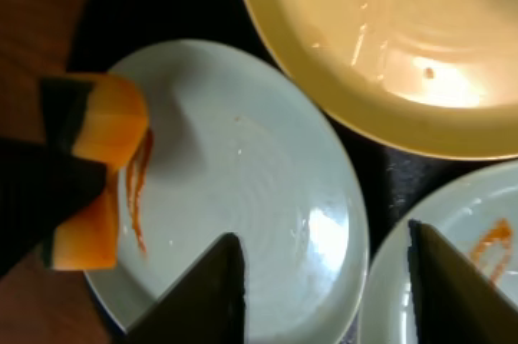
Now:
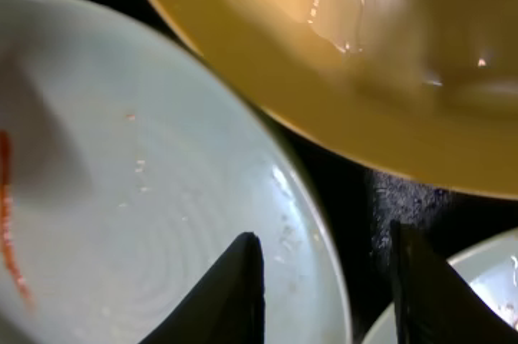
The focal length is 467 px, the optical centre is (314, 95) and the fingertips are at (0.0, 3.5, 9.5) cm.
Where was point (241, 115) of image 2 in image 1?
[314, 117]
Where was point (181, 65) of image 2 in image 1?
[277, 86]
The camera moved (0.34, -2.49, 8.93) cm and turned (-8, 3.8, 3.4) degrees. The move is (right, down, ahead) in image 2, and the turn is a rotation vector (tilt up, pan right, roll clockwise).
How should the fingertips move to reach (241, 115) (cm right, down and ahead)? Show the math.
Match in image 1: (314, 117)
Lens distortion: small
With the camera's turn undone = (314, 117) rotated by (8, -3.8, -3.4) degrees = (282, 53)
Disparity in y = 53 - 115 = -62 px
Pixels from centre = 53 - 95 = -42 px
Depth = (focal length * move down - pixels from centre * move ahead) / disparity = (467 * (-2.49) - (-42) * 8.93) / (-62) = (-1162.83 - (-375.06)) / (-62) = -787.77 / (-62) = 12.7 cm
Right of the camera = (x - centre x) * depth / focal length = (241 - 314) * 12.7 / 467 = -2.0 cm
Down from the camera = (y - centre y) * depth / focal length = (115 - 95) * 12.7 / 467 = 0.5 cm
From the fingertips = (right, down, depth) - fingertips = (-2.0, 0.5, 12.7) - (0.0, 3.5, 9.5) = (-2.0, -3.0, 3.2) cm
Would closing now pinch that exact spot? no
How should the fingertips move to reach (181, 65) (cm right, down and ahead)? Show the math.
Match in image 1: (277, 86)
Lens distortion: small
With the camera's turn undone = (277, 86) rotated by (8, -3.8, -3.4) degrees = (242, 23)
Disparity in x = 242 - 181 = 61 px
Pixels from centre = 242 - 314 = -72 px
Depth = (focal length * move right - pixels from centre * move ahead) / disparity = (467 * 0.34 - (-72) * 8.93) / 61 = (158.78 - (-642.96)) / 61 = 801.74 / 61 = 13.1 cm
Right of the camera = (x - centre x) * depth / focal length = (181 - 314) * 13.1 / 467 = -3.7 cm
Down from the camera = (y - centre y) * depth / focal length = (65 - 95) * 13.1 / 467 = -0.8 cm
From the fingertips = (right, down, depth) - fingertips = (-3.7, -0.8, 13.1) - (0.0, 3.5, 9.5) = (-3.7, -4.3, 3.6) cm
Would closing now pinch that exact spot? no
